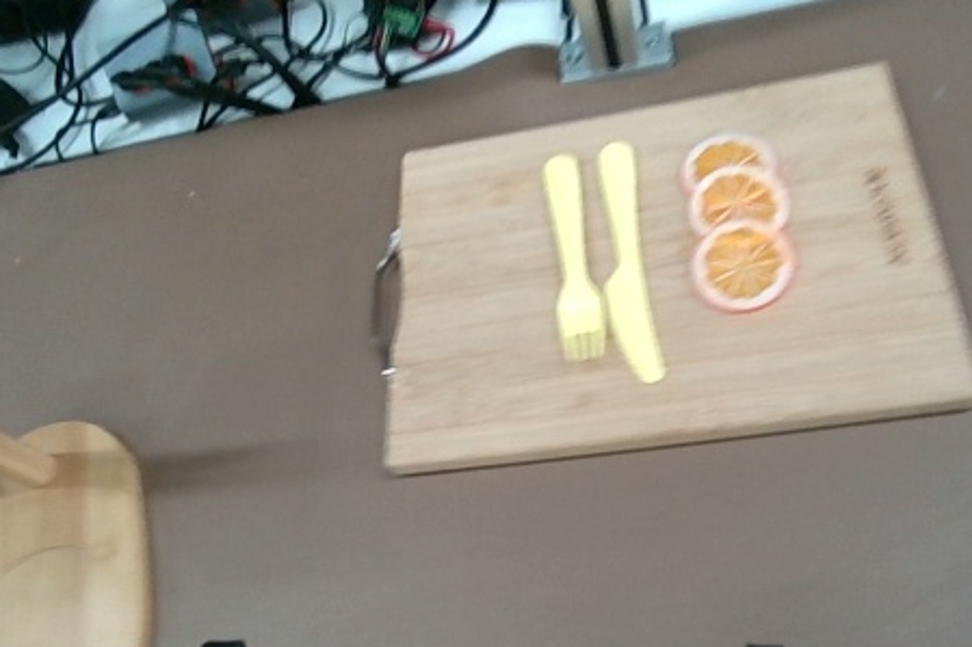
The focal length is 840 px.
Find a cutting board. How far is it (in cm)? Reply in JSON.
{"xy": [804, 390], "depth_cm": 45.3}
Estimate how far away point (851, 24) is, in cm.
57.8
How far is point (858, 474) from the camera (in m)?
0.44
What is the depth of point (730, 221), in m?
0.50
